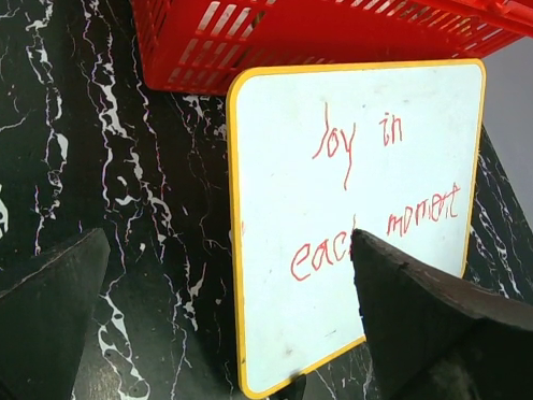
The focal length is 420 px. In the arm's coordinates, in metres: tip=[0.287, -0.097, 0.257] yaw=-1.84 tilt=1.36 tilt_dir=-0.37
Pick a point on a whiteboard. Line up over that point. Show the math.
Whiteboard: pixel (342, 148)
Spot straight below the gripper: (92, 324)
Gap right in the picture ≈ 0.162 m
Gap up in the picture ≈ 0.140 m
Picture right, in the arm's axes = (cos(yaw), sin(yaw)) = (cos(-1.84), sin(-1.84)) = (-0.266, -0.964)
Picture up, in the arm's axes = (-sin(yaw), cos(yaw)) = (0.964, -0.266)
Move = gap right × picture right + gap up × picture up = 0.162 × (-0.266, -0.964) + 0.140 × (0.964, -0.266) = (0.092, -0.193) m
Goal = tip + move = (0.287, -0.097) + (0.092, -0.193) = (0.379, -0.290) m
Length of the move = √(0.092² + (-0.193)²) = 0.214 m
Lined up already (within 0.02 m)? 0.214 ≥ 0.02, so no
